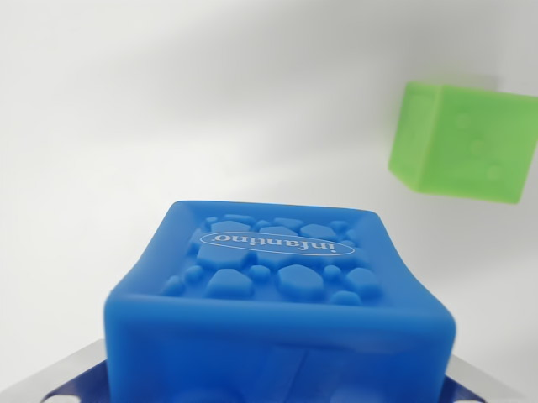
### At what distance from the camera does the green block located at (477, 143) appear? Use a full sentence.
The green block located at (477, 143) has a depth from the camera of 21.1cm.

